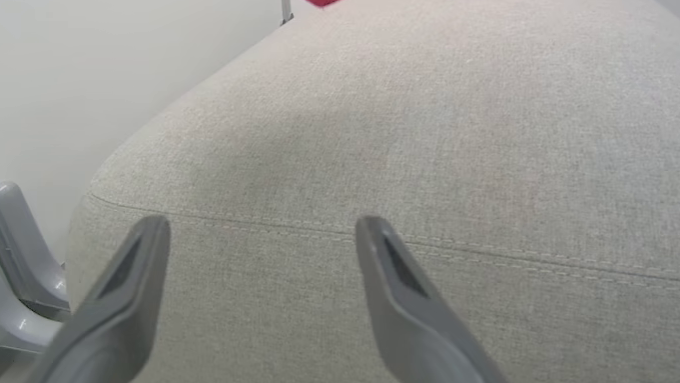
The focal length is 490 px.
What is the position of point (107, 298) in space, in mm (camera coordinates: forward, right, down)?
(78, -39, 18)

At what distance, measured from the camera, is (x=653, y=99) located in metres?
0.35

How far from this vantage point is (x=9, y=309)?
57.2 centimetres

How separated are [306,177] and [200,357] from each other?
0.15 m

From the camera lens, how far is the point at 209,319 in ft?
1.02

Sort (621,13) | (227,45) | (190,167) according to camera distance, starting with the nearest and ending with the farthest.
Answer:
(190,167), (621,13), (227,45)

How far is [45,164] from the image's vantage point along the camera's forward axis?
0.63m

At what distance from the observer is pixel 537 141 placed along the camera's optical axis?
314 mm

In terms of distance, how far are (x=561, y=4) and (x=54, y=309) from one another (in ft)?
2.38

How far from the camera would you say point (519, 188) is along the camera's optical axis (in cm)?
28.6

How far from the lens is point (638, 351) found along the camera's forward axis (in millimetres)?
247

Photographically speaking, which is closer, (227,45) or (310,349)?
(310,349)

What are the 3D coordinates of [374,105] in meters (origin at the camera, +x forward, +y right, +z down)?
(0.369, 0.026, -0.064)

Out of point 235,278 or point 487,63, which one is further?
point 487,63

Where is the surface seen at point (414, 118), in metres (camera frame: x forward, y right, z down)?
(0.348, 0.051, -0.051)

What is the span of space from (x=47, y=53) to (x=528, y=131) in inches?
24.02

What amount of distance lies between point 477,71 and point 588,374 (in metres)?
0.24

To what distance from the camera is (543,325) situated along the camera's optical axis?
25.7 cm

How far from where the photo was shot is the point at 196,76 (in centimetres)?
99.6

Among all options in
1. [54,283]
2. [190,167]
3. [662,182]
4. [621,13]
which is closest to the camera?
[662,182]

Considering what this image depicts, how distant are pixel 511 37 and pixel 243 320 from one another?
0.35 meters

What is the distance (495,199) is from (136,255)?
0.758 feet

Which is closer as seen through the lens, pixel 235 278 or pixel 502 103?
pixel 235 278
